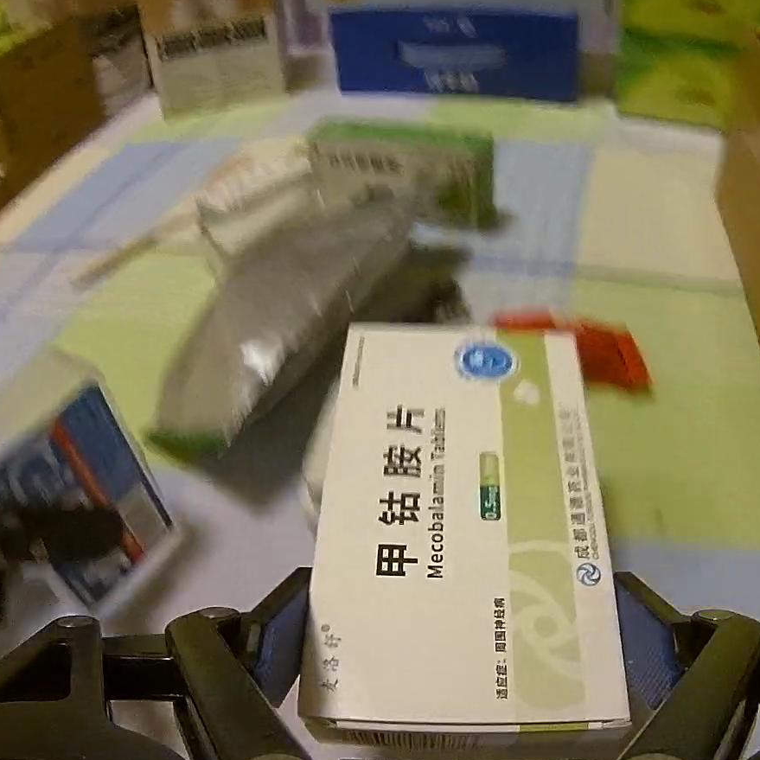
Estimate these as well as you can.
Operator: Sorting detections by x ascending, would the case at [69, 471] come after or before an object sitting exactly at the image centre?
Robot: before
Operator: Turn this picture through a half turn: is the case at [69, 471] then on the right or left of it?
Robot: right
